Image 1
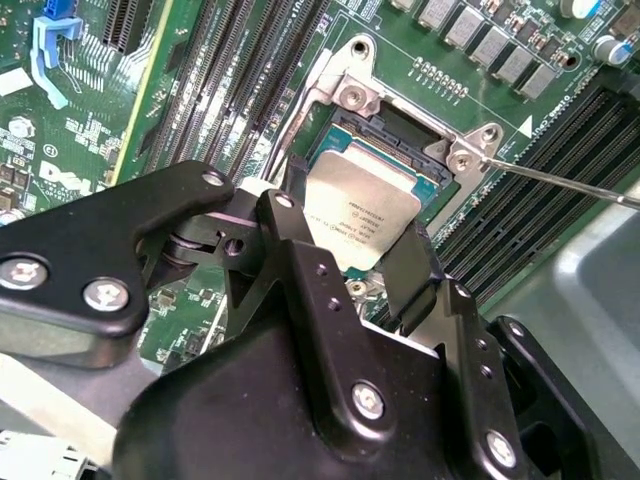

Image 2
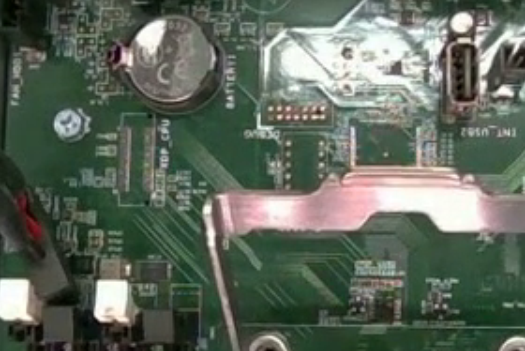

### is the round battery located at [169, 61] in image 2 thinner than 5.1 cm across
yes

